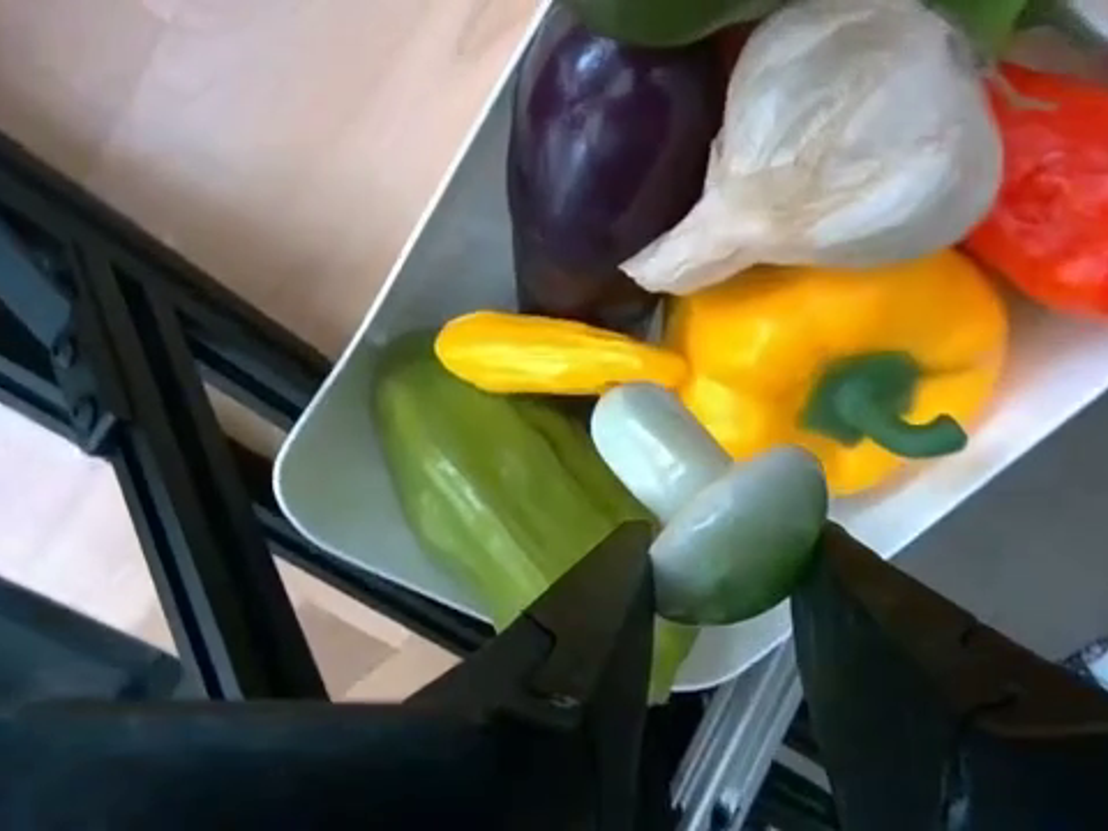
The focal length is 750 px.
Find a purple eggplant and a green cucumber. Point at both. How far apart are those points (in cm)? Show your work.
Purple eggplant: pixel (603, 139), depth ~ 13.9 cm
Green cucumber: pixel (499, 472), depth ~ 17.9 cm
Difference across the image ~ 7.0 cm
Depth difference = 17.9 - 13.9 = 4.0 cm
Straight-line distance = sqrt(difference across the image**2 + depth difference**2) = sqrt(7.0**2 + 4.0**2) = 8.1 cm
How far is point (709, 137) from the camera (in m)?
0.138
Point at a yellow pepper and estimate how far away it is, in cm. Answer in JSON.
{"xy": [855, 347], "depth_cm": 15.7}
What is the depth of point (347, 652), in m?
0.347
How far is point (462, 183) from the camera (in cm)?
16.4
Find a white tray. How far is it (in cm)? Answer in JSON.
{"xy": [358, 395], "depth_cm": 19.5}
